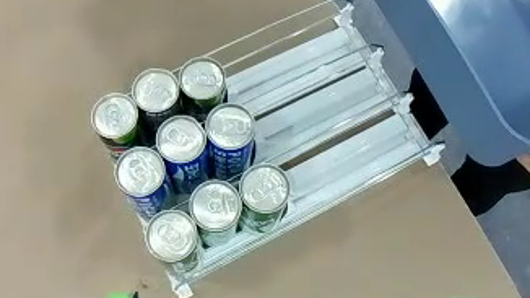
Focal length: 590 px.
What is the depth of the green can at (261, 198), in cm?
59.0
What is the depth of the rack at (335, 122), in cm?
79.1
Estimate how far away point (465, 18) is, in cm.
56.3
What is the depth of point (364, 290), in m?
0.694
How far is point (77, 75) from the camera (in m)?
0.755
